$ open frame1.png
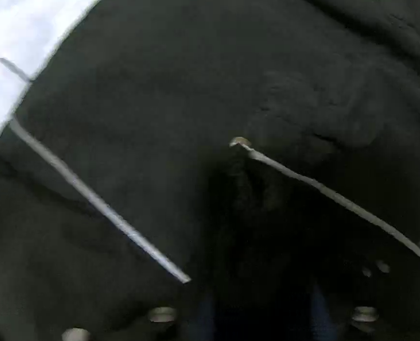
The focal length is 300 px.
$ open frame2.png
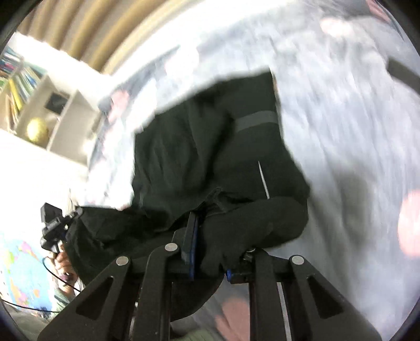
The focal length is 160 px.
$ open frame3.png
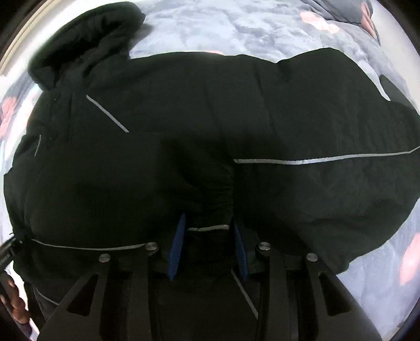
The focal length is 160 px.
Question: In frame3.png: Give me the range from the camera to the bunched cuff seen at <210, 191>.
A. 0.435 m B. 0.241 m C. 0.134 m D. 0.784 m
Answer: C. 0.134 m

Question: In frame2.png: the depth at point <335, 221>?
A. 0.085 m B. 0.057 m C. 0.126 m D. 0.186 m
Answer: D. 0.186 m

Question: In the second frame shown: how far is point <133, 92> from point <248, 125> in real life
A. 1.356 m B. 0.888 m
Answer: B. 0.888 m

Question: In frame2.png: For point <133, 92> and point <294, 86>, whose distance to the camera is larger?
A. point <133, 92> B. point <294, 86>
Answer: A. point <133, 92>

